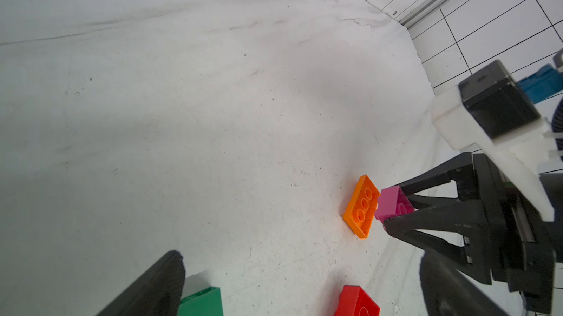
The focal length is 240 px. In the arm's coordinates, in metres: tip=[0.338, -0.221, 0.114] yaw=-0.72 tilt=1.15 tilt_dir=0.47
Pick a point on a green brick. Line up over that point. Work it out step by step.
Green brick: at (201, 312)
Spot straight below the gripper: (206, 268)
Error right in the image ≈ -0.004 m
Error up in the image ≈ -0.022 m
Image right, in the arm's axes = (cos(yaw), sin(yaw)) = (cos(-0.72), sin(-0.72)) = (0.752, -0.659)
Image up, in the arm's axes = (-sin(yaw), cos(yaw)) = (0.659, 0.752)
Move = error right · image right + error up · image up = -0.004 · (0.752, -0.659) + (-0.022) · (0.659, 0.752) = (-0.018, -0.014) m
Target = tip + move = (0.338, -0.221) + (-0.018, -0.014) = (0.320, -0.235) m
Length of the move = √((-0.018)² + (-0.014)²) = 0.023 m
Lined up before the move (within 0.02 m)? 0.023 ≥ 0.02, so no
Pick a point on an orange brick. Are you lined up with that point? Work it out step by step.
Orange brick: at (361, 206)
Spot straight below the gripper: (206, 268)
Error right in the image ≈ 0.161 m
Error up in the image ≈ 0.060 m
Image right, in the arm's axes = (cos(yaw), sin(yaw)) = (cos(-0.72), sin(-0.72)) = (0.752, -0.659)
Image up, in the arm's axes = (-sin(yaw), cos(yaw)) = (0.659, 0.752)
Move = error right · image right + error up · image up = 0.161 · (0.752, -0.659) + 0.060 · (0.659, 0.752) = (0.161, -0.061) m
Target = tip + move = (0.338, -0.221) + (0.161, -0.061) = (0.499, -0.282) m
Length of the move = √(0.161² + (-0.061)²) = 0.172 m
Lined up (within 0.02 m)? 0.172 ≥ 0.02, so no
